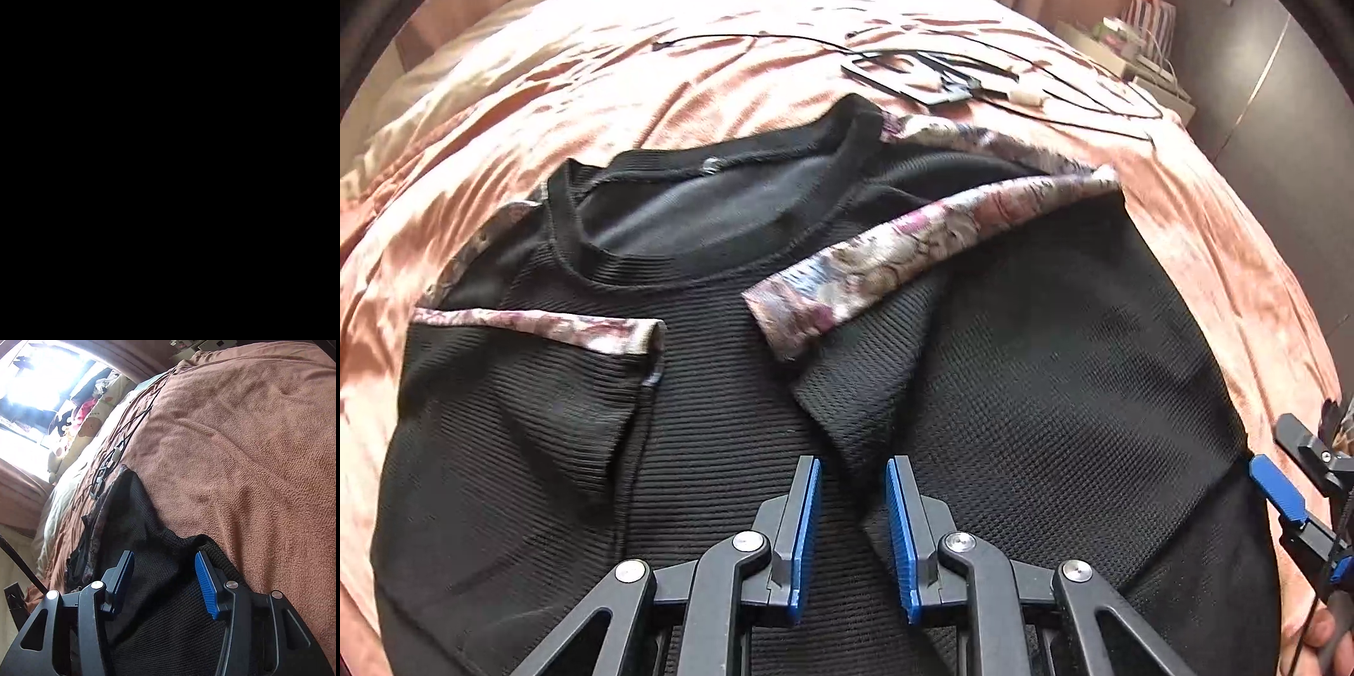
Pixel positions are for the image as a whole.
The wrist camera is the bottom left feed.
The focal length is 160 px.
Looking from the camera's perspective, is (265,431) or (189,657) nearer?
(189,657)

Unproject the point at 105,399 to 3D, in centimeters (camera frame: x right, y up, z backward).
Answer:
(-51.2, 91.3, -108.1)

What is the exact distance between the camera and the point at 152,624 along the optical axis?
14.3 cm

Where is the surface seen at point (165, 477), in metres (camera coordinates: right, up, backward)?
(-0.003, 0.045, -0.238)

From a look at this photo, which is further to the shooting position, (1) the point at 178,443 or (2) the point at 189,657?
(1) the point at 178,443

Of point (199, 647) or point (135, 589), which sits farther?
point (135, 589)

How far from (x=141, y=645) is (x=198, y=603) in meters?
0.094

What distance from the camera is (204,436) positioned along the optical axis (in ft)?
0.675

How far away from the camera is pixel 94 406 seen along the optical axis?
3.585 ft

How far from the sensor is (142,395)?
519 mm

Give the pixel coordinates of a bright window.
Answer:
(37,379)

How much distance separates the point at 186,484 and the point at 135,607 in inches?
6.28

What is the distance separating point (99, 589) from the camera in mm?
75

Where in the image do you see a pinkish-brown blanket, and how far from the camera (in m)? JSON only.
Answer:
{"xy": [270, 468], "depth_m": 0.122}

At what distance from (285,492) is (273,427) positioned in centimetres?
7.7

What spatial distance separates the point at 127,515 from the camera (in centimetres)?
25.3

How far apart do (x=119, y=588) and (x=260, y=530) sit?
0.108 m

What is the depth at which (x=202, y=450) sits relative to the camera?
0.200m

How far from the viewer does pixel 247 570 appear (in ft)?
0.359
